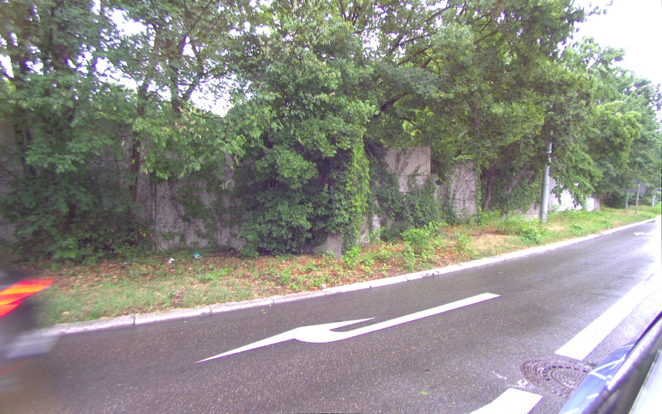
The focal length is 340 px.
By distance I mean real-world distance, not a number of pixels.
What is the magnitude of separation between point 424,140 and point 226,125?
348 inches

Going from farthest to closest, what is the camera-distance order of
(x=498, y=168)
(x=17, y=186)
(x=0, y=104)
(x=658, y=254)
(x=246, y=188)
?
(x=498, y=168)
(x=658, y=254)
(x=246, y=188)
(x=17, y=186)
(x=0, y=104)

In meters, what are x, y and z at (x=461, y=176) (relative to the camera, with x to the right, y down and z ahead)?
(6.14, -1.18, 15.60)

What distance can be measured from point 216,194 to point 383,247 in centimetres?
495

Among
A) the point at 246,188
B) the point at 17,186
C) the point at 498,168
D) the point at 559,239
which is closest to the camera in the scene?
the point at 17,186

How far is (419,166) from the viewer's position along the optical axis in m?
12.0

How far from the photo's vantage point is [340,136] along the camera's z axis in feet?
23.6

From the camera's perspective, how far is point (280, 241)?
8439 mm

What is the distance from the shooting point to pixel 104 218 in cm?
764

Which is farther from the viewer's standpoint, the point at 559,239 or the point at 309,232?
the point at 559,239

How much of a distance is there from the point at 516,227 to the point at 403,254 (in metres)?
7.30

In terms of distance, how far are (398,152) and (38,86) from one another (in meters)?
9.80

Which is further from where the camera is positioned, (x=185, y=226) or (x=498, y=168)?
(x=498, y=168)

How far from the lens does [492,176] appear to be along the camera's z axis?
17.7m

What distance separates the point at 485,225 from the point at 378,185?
5.62 metres

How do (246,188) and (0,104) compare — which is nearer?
(0,104)

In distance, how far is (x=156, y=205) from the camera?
8.57m

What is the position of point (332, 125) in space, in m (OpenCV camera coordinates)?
(0.13, -1.54, 7.08)

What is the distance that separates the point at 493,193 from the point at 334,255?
554 inches

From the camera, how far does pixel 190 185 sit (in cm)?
923

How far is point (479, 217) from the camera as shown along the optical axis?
602 inches

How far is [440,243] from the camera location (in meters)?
10.5

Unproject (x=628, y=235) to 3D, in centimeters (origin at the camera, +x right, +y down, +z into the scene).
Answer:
(1361, 141, 1543)
